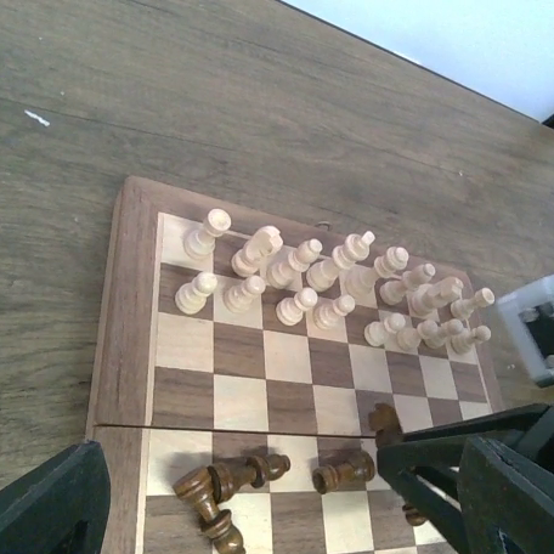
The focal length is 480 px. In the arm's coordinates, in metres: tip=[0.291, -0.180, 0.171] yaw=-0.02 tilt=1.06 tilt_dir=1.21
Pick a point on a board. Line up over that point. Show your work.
Board: at (208, 385)
Spot straight below the gripper: (119, 521)
Gap right in the image ≈ 0.034 m
Gap up in the image ≈ 0.064 m
Image right, in the arm's axes = (cos(yaw), sin(yaw)) = (cos(-0.02), sin(-0.02)) = (1.000, -0.020)
Image up, in the arm's axes = (-sin(yaw), cos(yaw)) = (0.020, 1.000)
Move = gap right × image right + gap up × image up = 0.034 × (1.000, -0.020) + 0.064 × (0.020, 1.000) = (0.035, 0.063) m
Target = tip + move = (0.291, -0.180) + (0.035, 0.063) = (0.326, -0.117) m
Length of the move = √(0.035² + 0.063²) = 0.072 m
Lined up before moving (within 0.02 m)? 0.072 ≥ 0.02, so no
